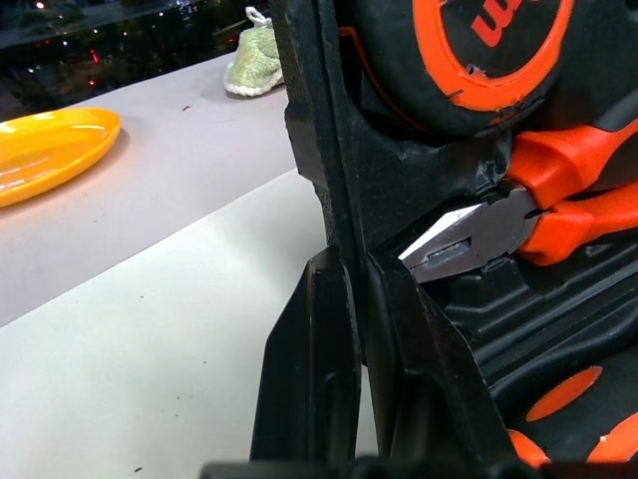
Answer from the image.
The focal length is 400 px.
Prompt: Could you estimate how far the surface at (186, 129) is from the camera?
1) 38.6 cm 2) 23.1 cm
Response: 1

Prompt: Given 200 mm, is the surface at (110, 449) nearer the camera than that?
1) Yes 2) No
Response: 1

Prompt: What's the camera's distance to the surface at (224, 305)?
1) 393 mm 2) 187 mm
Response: 2

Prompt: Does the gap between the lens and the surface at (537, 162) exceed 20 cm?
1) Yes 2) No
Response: 2

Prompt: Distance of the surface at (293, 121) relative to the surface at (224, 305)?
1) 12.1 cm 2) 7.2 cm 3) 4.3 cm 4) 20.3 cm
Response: 1

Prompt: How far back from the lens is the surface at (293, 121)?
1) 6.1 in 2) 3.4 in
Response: 2

